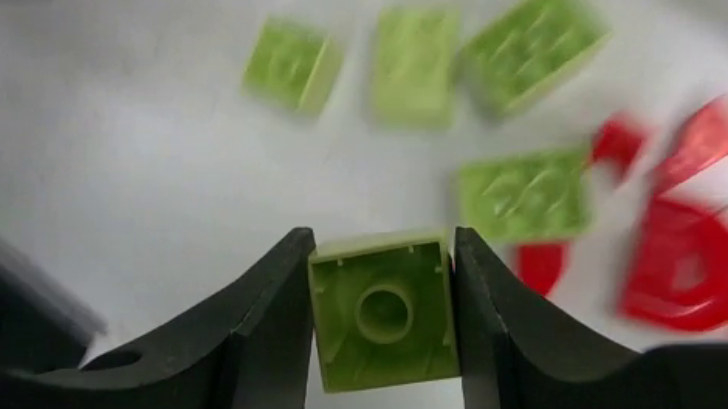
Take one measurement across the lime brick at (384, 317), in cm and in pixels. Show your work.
Actual size ≈ 3.1 cm
Edges: (374, 235), (393, 385)
Apparent size = √((393 − 374)² + (385 − 235)²) = 151 px
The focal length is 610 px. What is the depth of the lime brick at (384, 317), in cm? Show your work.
Distance from the camera = focal length × actual size ÷ apparent size = 610 × 3.1 ÷ 151 = 12.5 cm
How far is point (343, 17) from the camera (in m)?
0.27
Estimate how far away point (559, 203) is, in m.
0.22
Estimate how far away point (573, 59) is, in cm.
22.4
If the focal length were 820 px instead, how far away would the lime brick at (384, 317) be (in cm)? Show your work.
Distance from the camera = focal length × actual size ÷ apparent size = 820 × 3.1 ÷ 151 = 16.8 cm
